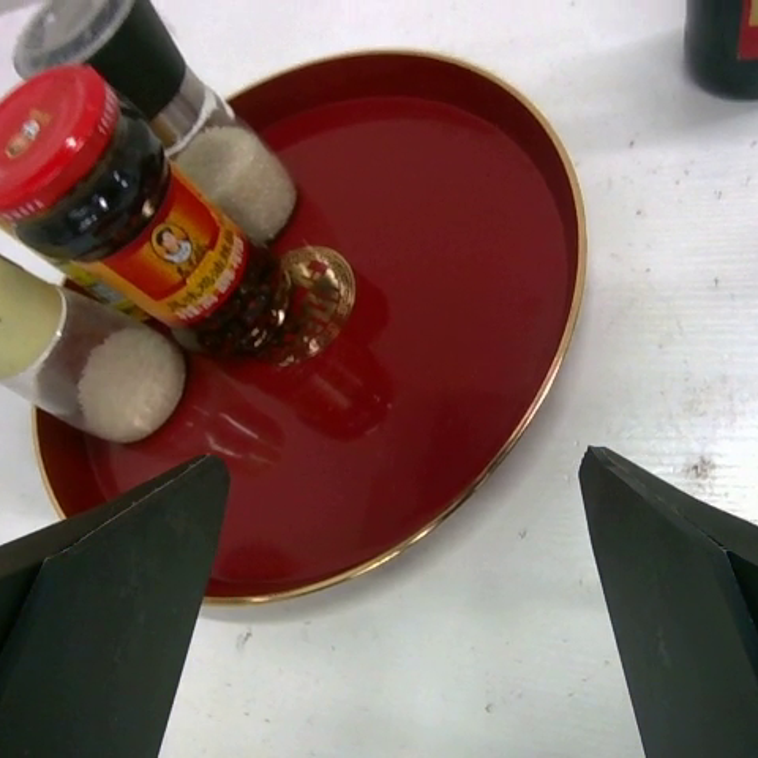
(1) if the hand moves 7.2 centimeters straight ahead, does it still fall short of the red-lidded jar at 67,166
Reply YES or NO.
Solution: YES.
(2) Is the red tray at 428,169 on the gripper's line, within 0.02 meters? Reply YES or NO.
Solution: NO.
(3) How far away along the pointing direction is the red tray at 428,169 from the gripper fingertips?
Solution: The red tray at 428,169: 217 millimeters.
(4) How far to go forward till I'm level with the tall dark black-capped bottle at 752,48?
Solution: Approx. 190 millimeters.
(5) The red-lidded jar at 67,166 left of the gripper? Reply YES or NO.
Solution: YES.
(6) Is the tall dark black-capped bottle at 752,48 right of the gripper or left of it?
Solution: Pretty sure it's right.
